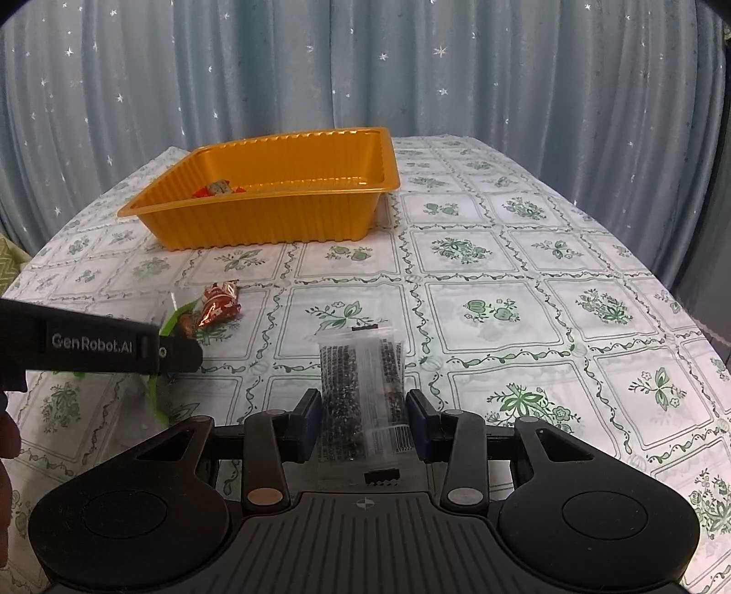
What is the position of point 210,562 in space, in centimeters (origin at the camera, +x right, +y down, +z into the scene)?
(-2.4, 3.8, 3.9)

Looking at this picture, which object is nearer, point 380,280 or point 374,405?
point 374,405

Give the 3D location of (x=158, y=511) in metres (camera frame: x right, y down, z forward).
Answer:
(-0.037, 0.035, 0.046)

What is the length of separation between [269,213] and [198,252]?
0.315 feet

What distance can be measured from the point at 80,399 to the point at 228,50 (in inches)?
32.25

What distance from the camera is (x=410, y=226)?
0.33m

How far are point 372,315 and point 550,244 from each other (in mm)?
207

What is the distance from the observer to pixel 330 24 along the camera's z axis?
549 mm

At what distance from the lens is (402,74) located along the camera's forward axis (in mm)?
668

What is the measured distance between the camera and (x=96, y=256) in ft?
1.10

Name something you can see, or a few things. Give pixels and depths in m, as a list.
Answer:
- red candy (219, 304): 0.224 m

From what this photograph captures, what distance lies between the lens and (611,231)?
96.8 cm

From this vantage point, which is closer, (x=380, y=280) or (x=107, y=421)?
(x=107, y=421)

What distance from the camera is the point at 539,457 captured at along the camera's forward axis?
0.216 ft

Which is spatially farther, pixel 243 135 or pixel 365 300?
pixel 243 135

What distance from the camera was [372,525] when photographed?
5.0 centimetres

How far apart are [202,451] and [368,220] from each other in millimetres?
257

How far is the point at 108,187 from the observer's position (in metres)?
0.74
